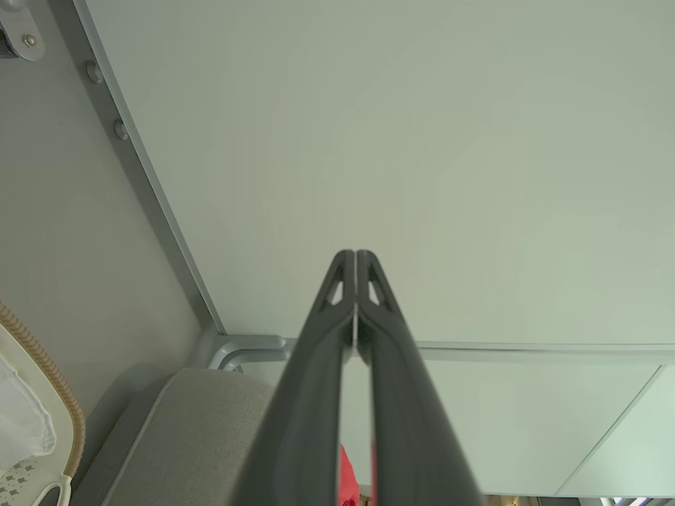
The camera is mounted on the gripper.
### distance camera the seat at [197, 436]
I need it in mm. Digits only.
577

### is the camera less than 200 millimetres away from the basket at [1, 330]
nope

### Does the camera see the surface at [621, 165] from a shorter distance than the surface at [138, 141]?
yep

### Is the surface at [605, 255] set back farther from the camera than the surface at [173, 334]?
nope

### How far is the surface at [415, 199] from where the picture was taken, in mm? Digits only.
614

